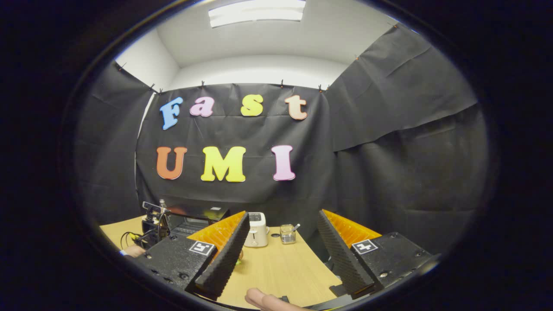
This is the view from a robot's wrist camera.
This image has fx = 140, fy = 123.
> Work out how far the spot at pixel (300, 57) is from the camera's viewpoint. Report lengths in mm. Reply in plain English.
1496 millimeters from the camera.
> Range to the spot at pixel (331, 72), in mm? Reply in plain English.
The camera is 1422 millimeters from the spot at pixel (331, 72).
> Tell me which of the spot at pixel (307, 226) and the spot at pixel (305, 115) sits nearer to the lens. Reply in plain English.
The spot at pixel (307, 226) is closest.
